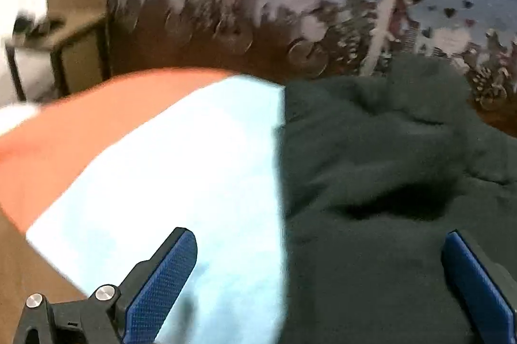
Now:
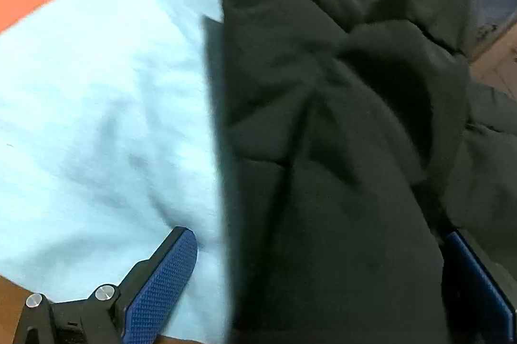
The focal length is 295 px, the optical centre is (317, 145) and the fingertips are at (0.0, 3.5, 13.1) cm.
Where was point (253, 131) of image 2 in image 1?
[302, 221]
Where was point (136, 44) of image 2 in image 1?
[217, 160]
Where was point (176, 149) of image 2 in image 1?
[250, 241]
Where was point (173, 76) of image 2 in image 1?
[248, 184]
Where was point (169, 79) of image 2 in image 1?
[244, 186]
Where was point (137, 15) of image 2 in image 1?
[215, 135]
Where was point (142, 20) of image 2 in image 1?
[220, 138]
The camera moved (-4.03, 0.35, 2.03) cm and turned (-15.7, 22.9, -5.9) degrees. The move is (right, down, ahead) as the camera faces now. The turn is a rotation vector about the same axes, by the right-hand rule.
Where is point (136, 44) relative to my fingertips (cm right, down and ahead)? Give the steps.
In image 1: (217, 160)
Lens distortion: too large to triangulate
Depth: about 12.1 cm
Right of the camera: about -9.0 cm
Down from the camera: about -5.1 cm
Offset = (right, down, depth) - fingertips = (-9.0, -5.1, 12.1) - (0.0, 3.5, 13.1) = (-9.0, -8.6, -1.0) cm
If I closed now, would that point be between the fingertips? no
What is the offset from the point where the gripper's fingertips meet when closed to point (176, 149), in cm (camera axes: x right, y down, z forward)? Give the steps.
In image 1: (250, 241)
Lens distortion: too large to triangulate
Depth: about 11.6 cm
Right of the camera: about -6.0 cm
Down from the camera: about 0.2 cm
Offset = (right, down, depth) - fingertips = (-6.0, 0.2, 11.6) - (0.0, 3.5, 13.1) = (-6.0, -3.3, -1.5) cm
If I closed now, would that point be between the fingertips? no
